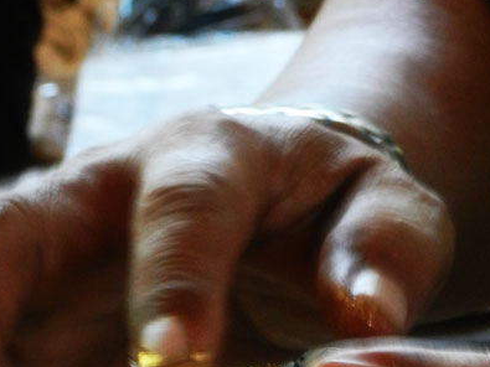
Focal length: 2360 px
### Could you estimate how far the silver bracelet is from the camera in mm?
The silver bracelet sits 617 millimetres from the camera.

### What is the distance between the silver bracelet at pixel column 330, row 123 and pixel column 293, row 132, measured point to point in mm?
Between the silver bracelet at pixel column 330, row 123 and pixel column 293, row 132, the distance is 15 millimetres.

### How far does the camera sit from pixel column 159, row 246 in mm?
Pixel column 159, row 246 has a depth from the camera of 556 millimetres.

